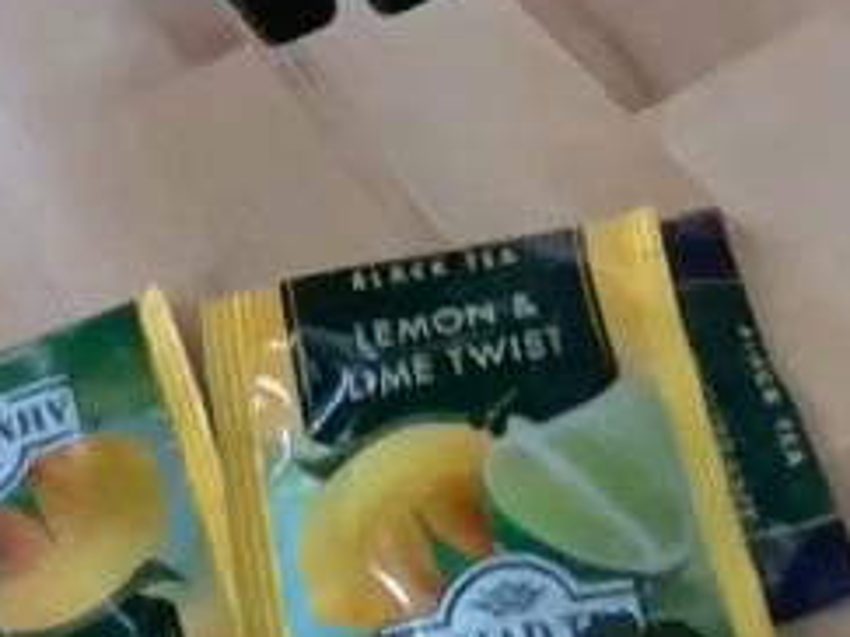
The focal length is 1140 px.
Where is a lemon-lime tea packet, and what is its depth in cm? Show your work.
Pixel: (484, 505)
Edge pixels: (237, 578), (719, 458)
Span in pixels = sqrt((719 - 237)^2 + (578 - 458)^2) = 497 px
Actual span ≈ 6.5 cm
Depth = focal length * actual span / span in pixels = 1140 * 6.5 / 497 = 14.9 cm
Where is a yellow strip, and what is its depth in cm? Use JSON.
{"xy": [250, 337], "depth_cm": 15.9}
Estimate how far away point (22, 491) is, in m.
0.159
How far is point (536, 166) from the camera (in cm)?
18.9
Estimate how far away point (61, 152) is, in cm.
19.6
